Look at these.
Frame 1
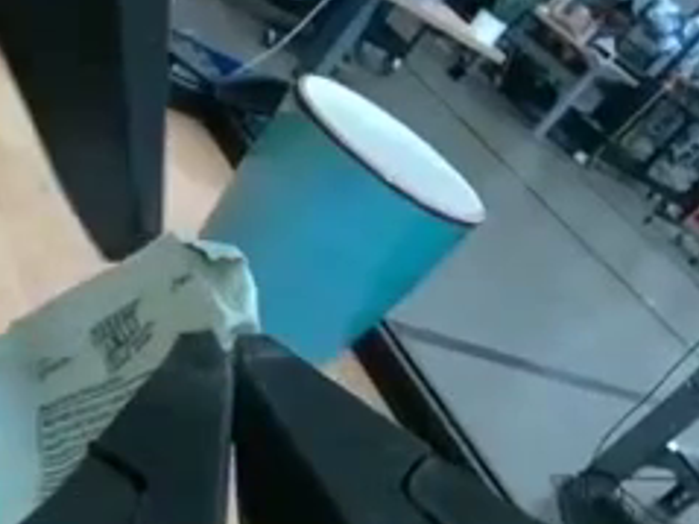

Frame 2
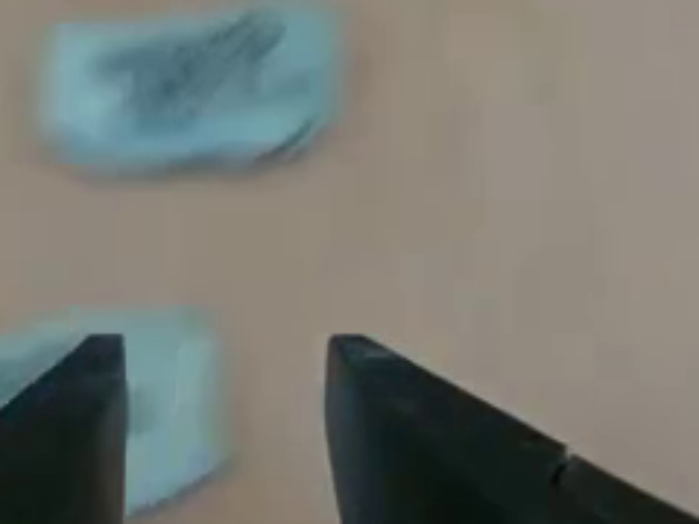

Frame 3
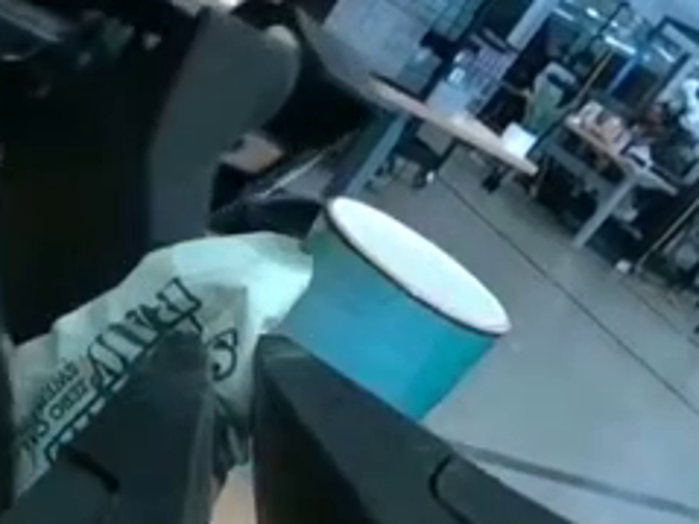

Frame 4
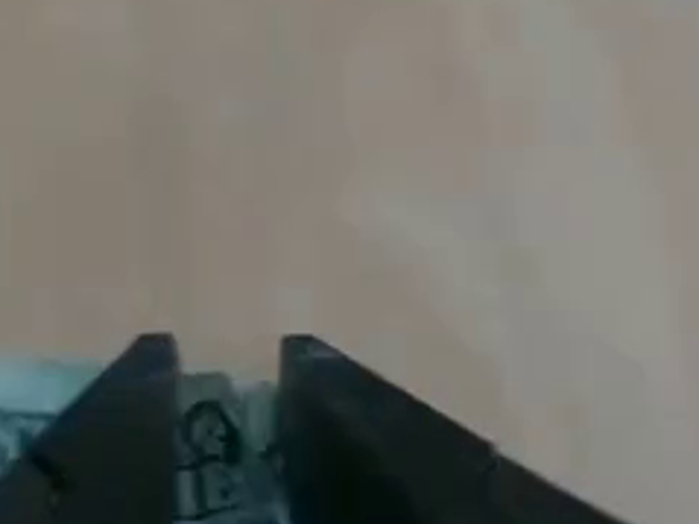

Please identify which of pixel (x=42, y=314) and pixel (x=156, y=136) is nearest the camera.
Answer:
pixel (x=42, y=314)
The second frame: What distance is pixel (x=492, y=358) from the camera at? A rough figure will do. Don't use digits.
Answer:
sixteen centimetres
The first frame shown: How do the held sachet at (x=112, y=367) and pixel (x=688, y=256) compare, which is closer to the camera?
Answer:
the held sachet at (x=112, y=367)
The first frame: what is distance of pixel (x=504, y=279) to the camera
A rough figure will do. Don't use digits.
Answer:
three hundred sixty-eight centimetres
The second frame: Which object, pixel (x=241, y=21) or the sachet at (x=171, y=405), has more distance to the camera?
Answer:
pixel (x=241, y=21)
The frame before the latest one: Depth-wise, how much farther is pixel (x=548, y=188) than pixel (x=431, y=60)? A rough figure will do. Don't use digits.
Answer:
three hundred two centimetres
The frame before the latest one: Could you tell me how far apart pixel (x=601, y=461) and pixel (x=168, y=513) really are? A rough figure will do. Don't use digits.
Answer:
three hundred forty-five centimetres
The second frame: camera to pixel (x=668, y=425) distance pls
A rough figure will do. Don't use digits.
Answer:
sixteen centimetres
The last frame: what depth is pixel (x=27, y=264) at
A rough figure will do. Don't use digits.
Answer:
eleven centimetres
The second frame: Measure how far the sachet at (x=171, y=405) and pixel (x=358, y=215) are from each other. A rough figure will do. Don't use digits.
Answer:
four centimetres
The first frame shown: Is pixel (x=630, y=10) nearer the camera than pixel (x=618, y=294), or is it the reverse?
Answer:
pixel (x=618, y=294)
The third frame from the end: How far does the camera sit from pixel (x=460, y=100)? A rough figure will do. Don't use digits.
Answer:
seventeen centimetres
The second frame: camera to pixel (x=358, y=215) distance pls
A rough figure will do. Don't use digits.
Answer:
sixteen centimetres
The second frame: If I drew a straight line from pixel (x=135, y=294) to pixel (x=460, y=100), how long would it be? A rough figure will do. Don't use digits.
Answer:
seven centimetres
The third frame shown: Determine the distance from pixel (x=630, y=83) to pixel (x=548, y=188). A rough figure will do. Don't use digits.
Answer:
seventy-two centimetres
